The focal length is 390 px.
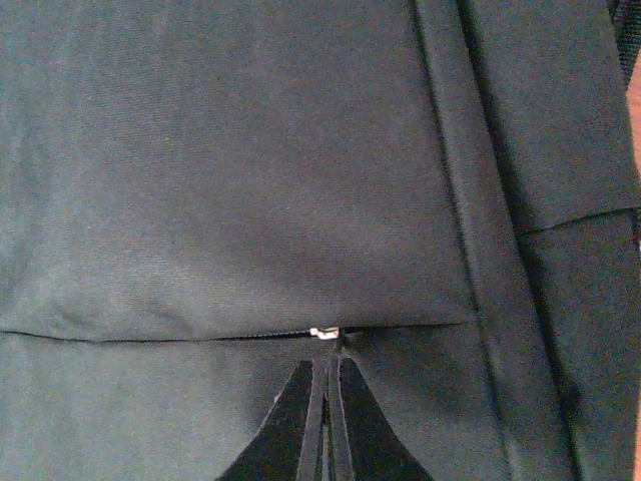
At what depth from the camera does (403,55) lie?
11.2 cm

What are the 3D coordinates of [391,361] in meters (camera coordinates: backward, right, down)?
(-0.116, 0.021, 0.036)

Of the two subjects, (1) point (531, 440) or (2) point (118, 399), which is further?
(2) point (118, 399)

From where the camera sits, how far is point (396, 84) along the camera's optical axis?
4.46 inches

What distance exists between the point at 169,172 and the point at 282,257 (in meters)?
0.048

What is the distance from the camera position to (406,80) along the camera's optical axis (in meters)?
0.112

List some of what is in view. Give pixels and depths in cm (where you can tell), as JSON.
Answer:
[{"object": "flat fabric band", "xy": [456, 170]}, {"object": "small silvery slider", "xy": [324, 332], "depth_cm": 11.7}, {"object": "student bag", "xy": [230, 160], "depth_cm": 12.4}]

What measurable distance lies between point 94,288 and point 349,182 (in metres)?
0.094

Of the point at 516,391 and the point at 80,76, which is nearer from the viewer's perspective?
the point at 516,391

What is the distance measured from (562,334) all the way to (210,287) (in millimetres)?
100

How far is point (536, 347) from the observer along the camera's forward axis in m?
0.101

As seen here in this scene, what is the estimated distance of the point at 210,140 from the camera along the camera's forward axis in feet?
0.412

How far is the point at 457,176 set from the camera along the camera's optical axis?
107 mm

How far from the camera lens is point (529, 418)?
0.099 m

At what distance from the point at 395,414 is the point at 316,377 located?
4.2cm

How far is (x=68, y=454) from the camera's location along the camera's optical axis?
16.1 cm

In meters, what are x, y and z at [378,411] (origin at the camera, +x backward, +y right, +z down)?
(-0.065, 0.009, 0.028)

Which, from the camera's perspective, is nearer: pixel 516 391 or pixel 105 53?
pixel 516 391
